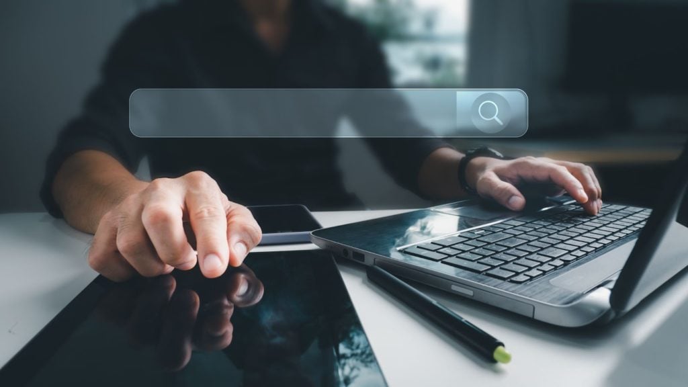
From the camera's point of view, is the wristwatch at (467, 160) or the laptop keyboard at (535, 241) farther away?
The wristwatch
distance from the stylus pen at (442, 316) to the smartphone at (284, 223)? Round it.
About 10 inches
How far is the smartphone at (284, 223) from me, looking through this camera? Round it.
About 22 inches
The wristwatch at (467, 160) less wide than 2.9 inches? Yes or no?
Yes
Quick one: depth of the stylus pen at (442, 316)? Round it.
About 14 inches
